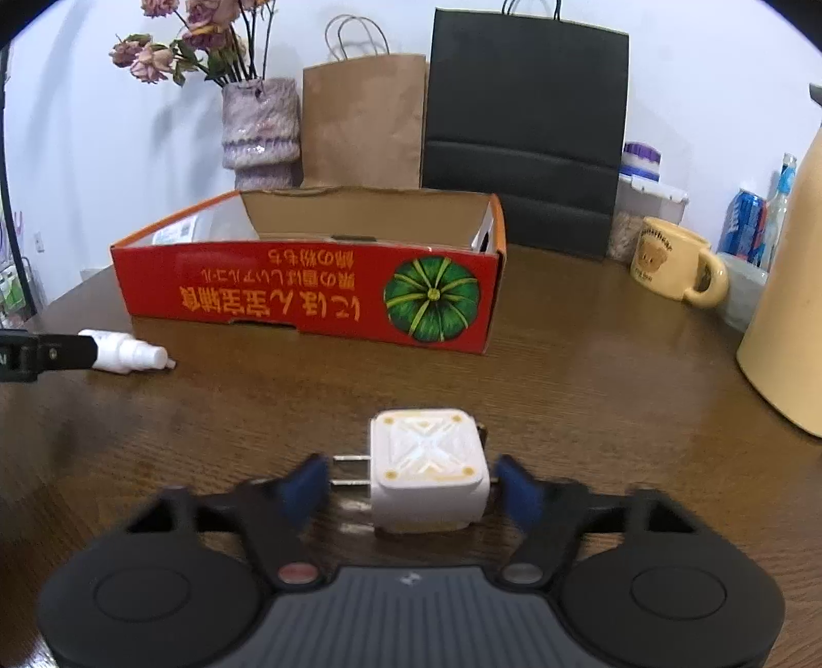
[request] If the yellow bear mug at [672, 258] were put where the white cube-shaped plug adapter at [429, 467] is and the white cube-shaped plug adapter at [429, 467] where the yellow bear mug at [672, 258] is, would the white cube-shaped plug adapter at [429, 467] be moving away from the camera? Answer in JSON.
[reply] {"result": "yes"}
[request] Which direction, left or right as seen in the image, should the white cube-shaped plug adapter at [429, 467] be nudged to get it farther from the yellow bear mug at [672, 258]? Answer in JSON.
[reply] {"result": "left"}
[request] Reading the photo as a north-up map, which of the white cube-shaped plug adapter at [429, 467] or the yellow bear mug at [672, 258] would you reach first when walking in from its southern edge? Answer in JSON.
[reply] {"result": "the white cube-shaped plug adapter"}
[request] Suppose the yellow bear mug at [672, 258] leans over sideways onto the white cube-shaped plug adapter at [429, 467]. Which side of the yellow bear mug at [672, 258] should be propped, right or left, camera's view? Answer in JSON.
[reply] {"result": "left"}
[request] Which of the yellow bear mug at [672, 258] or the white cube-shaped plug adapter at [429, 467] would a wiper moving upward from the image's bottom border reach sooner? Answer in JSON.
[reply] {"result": "the white cube-shaped plug adapter"}
